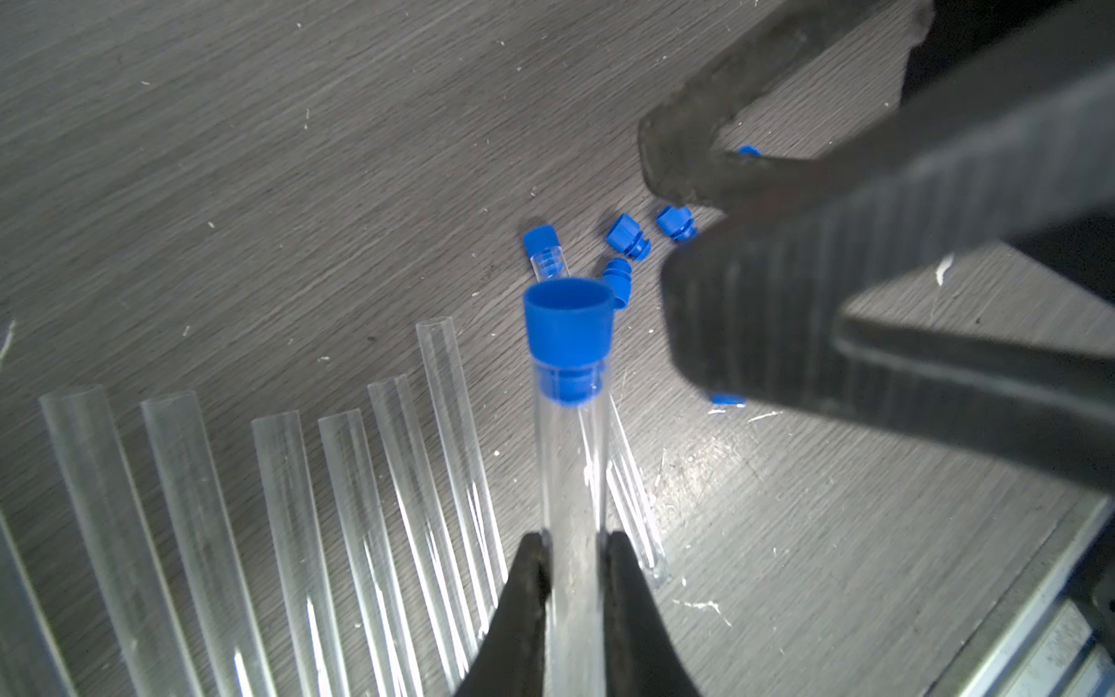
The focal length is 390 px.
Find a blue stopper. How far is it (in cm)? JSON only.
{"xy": [629, 243], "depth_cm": 18.5}
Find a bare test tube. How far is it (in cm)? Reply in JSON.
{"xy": [172, 415], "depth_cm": 15.5}
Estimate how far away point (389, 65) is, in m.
0.183
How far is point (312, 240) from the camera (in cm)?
17.0
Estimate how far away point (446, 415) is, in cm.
17.3
